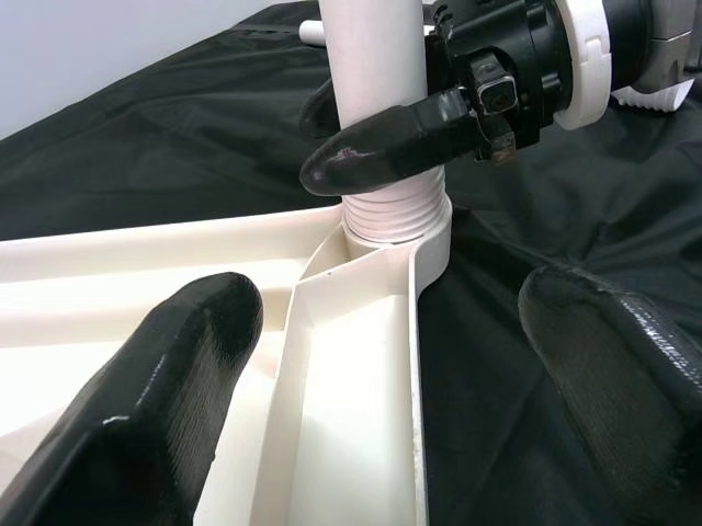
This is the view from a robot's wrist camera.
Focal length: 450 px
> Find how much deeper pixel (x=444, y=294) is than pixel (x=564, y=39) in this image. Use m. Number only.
0.085
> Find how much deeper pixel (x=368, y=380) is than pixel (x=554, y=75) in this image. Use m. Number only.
0.030
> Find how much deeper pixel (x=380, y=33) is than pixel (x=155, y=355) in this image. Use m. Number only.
0.096
